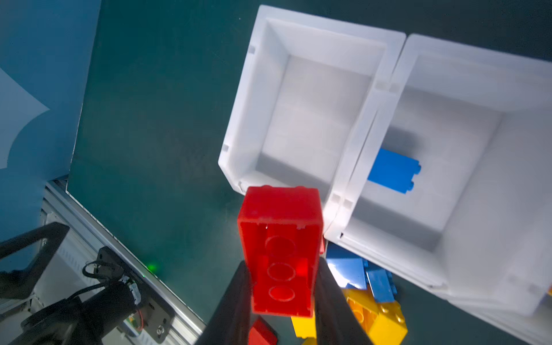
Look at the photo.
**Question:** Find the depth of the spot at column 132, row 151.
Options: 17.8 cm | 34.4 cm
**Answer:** 34.4 cm

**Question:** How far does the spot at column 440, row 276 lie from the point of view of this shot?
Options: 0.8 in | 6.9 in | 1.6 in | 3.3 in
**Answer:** 6.9 in

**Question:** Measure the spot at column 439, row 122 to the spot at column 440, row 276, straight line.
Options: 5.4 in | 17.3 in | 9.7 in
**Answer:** 5.4 in

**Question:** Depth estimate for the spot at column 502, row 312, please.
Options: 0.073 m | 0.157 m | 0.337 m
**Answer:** 0.157 m

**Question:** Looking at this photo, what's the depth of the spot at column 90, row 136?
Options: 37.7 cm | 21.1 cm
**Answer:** 37.7 cm

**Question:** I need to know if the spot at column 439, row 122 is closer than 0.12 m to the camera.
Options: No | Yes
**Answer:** No

